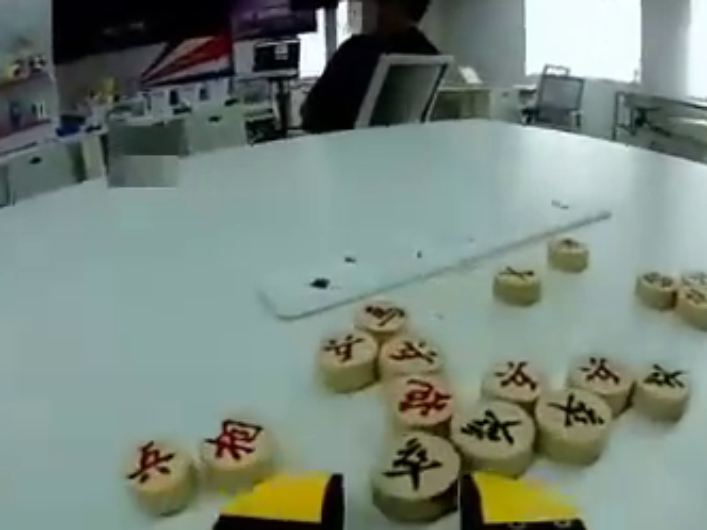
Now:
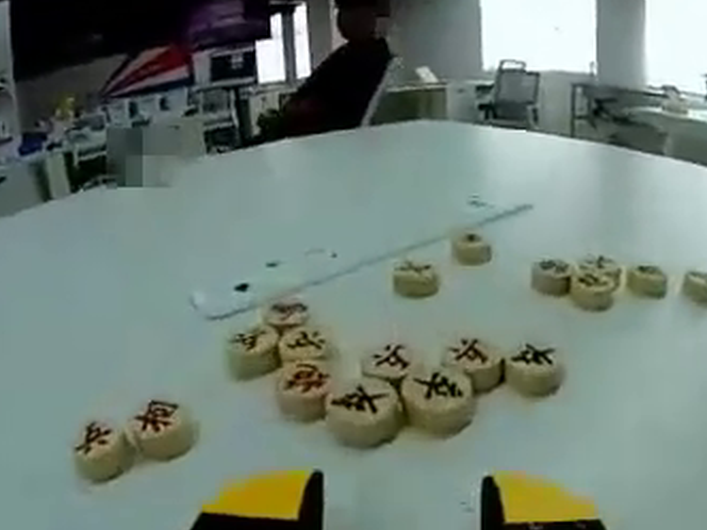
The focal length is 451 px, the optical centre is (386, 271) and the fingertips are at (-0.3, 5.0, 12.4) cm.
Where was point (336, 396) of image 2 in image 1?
[463, 422]
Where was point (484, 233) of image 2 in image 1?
[578, 238]
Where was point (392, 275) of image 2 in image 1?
[493, 279]
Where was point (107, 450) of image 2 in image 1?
[171, 481]
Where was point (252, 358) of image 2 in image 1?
[349, 371]
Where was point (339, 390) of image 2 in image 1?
[464, 414]
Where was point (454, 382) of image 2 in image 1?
[591, 407]
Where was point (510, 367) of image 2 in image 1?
[640, 389]
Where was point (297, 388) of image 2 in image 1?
[413, 410]
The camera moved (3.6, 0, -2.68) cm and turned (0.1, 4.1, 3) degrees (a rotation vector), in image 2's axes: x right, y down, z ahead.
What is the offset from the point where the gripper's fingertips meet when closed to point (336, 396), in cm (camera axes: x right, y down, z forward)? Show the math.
Same point in image 1: (463, 422)
Lens distortion: small
Without the rotation = (463, 422) rotated by (-0.1, -4.1, -3) degrees = (438, 418)
Parallax in x = 438 - 336 = 102 px
Pixels from centre = 438 - 386 = 52 px
Depth = (focal length * move right - pixels from centre * move ahead) / parallax = (451 * 3.6 - 52 * (-2.68)) / 102 = (1623.6 - (-139.36)) / 102 = 1762.96 / 102 = 17.3 cm
Right of the camera = (x - centre x) * depth / focal length = (336 - 386) * 17.3 / 451 = -1.9 cm
Down from the camera = (y - centre y) * depth / focal length = (396 - 271) * 17.3 / 451 = 4.8 cm
Offset = (right, down, depth) - fingertips = (-1.9, 4.8, 17.3) - (-0.3, 5.0, 12.4) = (-1.6, -0.2, 4.9) cm
Between the fingers? no
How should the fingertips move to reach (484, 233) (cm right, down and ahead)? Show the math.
Same point in image 1: (578, 238)
Lens distortion: too large to triangulate
Depth by eye ≈ 34.3 cm
Right of the camera ≈ 7.6 cm
Down from the camera ≈ -3.0 cm
Offset = (right, down, depth) - fingertips = (7.6, -3.0, 34.3) - (-0.3, 5.0, 12.4) = (7.9, -8.0, 21.9) cm
Between the fingers? no
